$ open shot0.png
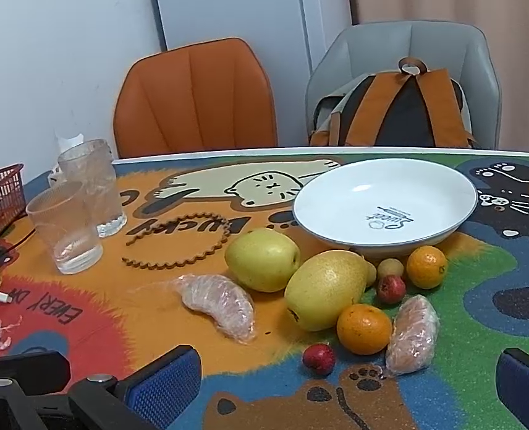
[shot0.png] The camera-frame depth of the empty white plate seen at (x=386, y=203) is 54.8 centimeters.
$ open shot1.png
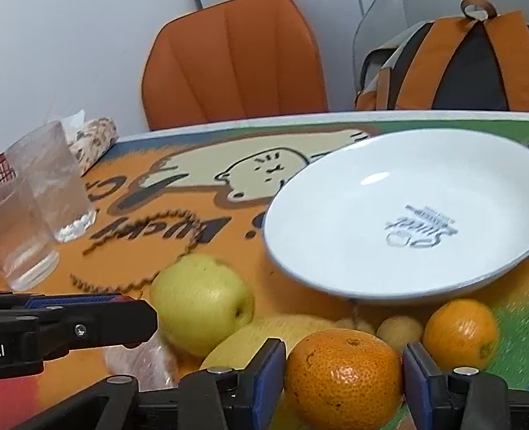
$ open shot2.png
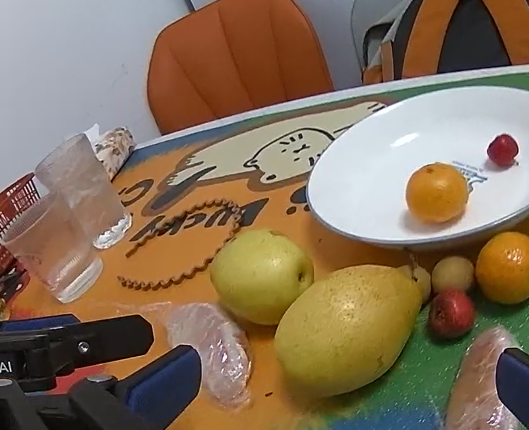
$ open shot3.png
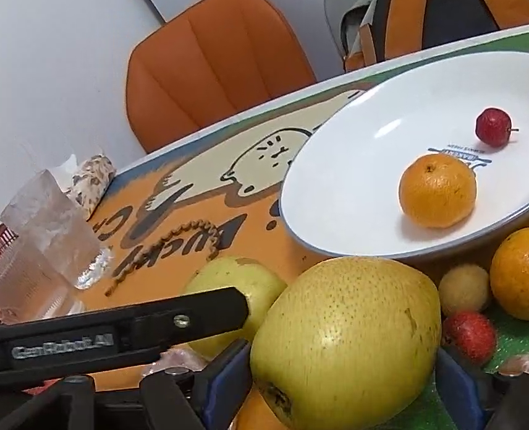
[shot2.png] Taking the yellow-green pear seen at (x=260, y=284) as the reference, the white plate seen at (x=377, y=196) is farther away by 7.6 centimeters.
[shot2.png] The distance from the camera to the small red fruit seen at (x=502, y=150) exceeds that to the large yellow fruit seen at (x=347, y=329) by 9.4 centimeters.
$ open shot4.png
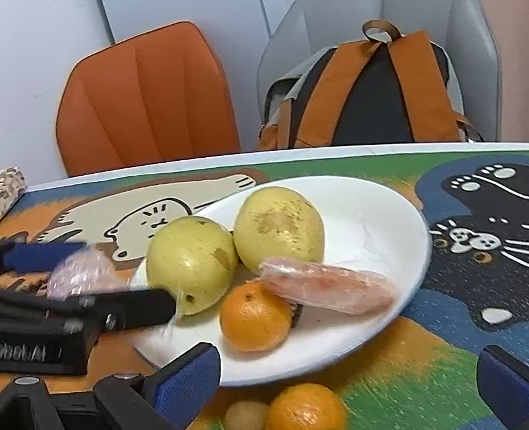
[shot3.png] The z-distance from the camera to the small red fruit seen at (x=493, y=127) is 25.6 centimeters.
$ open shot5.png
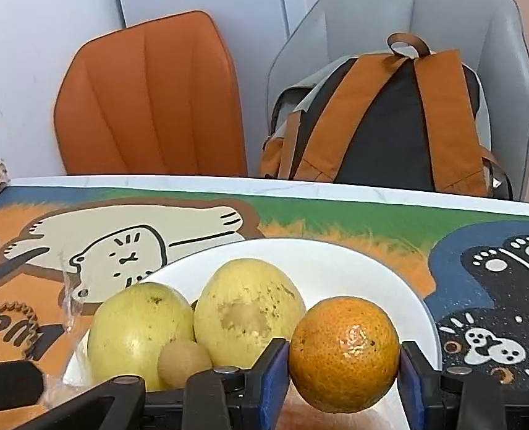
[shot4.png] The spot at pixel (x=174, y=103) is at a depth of 113.1 centimeters.
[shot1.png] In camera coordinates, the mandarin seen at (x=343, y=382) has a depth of 11.8 centimeters.
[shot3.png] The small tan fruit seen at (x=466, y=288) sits 18.7 centimeters from the camera.
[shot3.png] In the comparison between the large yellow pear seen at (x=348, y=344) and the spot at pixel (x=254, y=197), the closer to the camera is the large yellow pear seen at (x=348, y=344).
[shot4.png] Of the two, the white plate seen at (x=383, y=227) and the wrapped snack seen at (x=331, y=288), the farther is the white plate.
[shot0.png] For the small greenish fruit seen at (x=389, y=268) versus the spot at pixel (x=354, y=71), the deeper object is the spot at pixel (x=354, y=71).
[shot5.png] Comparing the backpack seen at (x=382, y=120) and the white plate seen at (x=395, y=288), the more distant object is the backpack.
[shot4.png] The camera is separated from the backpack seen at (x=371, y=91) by 70.7 centimeters.
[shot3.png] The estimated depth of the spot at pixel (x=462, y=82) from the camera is 31.1 centimeters.
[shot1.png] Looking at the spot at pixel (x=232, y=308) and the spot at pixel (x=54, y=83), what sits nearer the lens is the spot at pixel (x=232, y=308).
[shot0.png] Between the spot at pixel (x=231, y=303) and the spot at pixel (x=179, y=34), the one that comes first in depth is the spot at pixel (x=231, y=303).
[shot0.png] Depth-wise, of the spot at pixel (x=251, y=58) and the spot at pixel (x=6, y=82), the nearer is the spot at pixel (x=6, y=82).
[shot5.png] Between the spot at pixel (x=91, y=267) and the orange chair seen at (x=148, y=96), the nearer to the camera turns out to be the spot at pixel (x=91, y=267).
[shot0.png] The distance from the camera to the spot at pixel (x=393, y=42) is 104.7 centimeters.
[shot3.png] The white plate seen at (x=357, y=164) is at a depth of 32.5 centimeters.
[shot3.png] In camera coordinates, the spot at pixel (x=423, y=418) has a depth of 17.5 centimeters.
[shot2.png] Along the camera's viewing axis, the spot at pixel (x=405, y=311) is 21.9 centimeters out.
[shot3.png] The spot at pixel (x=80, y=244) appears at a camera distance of 47.6 centimeters.
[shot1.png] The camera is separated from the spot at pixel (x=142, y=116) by 118.8 centimeters.
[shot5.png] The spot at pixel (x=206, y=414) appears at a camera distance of 7.9 centimeters.
